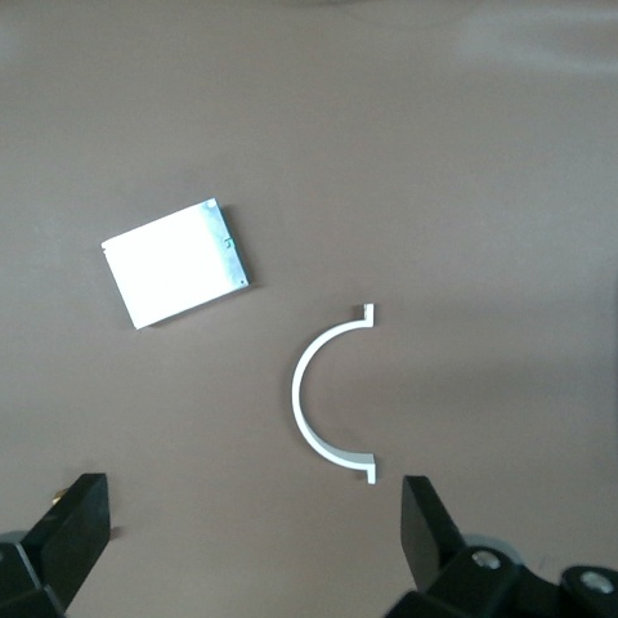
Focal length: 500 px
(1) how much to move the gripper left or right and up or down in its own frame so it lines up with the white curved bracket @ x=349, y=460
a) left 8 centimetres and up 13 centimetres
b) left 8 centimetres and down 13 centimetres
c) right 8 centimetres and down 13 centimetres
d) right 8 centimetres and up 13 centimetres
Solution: c
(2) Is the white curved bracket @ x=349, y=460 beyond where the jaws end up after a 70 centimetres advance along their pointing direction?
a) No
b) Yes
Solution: a
